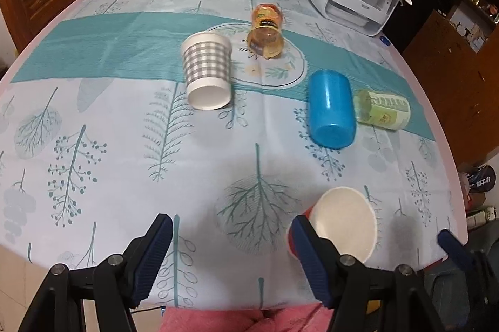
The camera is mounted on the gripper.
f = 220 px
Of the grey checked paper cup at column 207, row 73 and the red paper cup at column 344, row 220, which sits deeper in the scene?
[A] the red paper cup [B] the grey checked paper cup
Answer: [B] the grey checked paper cup
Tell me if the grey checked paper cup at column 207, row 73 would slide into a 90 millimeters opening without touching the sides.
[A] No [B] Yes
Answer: [B] Yes
